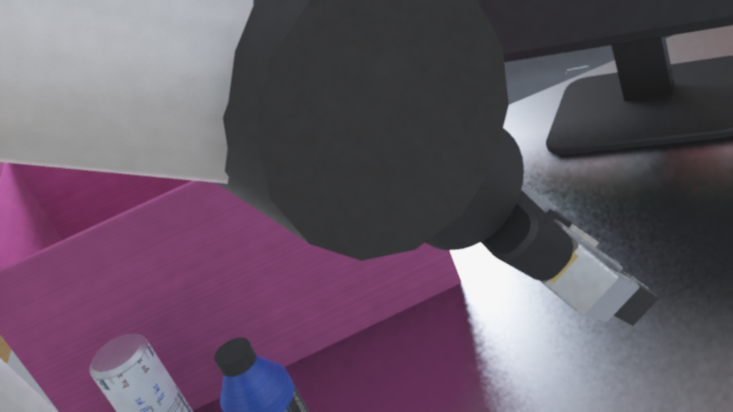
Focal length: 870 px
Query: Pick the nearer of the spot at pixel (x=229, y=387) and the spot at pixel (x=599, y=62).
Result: spot at pixel (x=229, y=387)
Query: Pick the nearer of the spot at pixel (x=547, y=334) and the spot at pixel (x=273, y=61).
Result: spot at pixel (x=273, y=61)
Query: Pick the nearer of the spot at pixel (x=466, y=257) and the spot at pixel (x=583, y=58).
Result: spot at pixel (x=466, y=257)
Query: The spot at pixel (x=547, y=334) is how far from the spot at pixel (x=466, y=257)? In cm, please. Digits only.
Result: 16
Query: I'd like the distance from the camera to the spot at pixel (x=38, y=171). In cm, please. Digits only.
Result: 102
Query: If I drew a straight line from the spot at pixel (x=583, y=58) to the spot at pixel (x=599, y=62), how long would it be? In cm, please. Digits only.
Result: 6
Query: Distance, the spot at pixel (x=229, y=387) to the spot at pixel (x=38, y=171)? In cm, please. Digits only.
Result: 47
